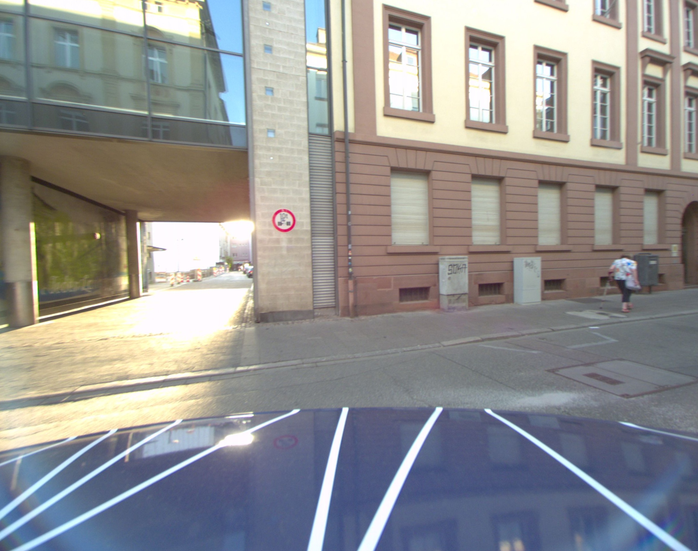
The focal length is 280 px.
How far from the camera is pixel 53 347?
5539mm

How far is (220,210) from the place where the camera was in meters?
13.2

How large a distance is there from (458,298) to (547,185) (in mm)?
5488

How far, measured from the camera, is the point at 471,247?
831cm

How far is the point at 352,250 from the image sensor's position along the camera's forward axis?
23.3 ft

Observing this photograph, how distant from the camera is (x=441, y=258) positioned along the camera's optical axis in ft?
26.2

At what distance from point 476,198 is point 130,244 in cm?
1505

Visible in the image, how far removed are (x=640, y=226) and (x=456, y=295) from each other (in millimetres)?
9008

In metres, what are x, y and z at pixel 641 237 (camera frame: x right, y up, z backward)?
(11.16, 1.47, -10.66)

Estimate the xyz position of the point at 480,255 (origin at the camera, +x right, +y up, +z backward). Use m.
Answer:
(3.96, 0.61, -8.38)

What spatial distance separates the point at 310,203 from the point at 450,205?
4.04 meters

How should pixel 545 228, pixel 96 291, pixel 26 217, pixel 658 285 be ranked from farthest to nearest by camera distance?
pixel 96 291
pixel 658 285
pixel 545 228
pixel 26 217

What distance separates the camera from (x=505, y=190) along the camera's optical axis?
8688 mm

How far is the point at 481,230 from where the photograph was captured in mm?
8640

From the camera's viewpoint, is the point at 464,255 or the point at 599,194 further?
the point at 599,194

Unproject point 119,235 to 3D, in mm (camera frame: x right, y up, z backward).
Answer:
(-11053, 1951, -13191)

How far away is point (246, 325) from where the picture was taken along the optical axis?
711 cm

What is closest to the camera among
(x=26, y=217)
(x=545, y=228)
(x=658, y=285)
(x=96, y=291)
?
(x=26, y=217)

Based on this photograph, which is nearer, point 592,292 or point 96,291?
point 592,292

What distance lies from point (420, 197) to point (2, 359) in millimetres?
9509

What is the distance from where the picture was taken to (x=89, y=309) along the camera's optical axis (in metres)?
10.6

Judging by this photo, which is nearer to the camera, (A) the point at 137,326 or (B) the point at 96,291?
(A) the point at 137,326

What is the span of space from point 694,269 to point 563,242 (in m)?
8.52
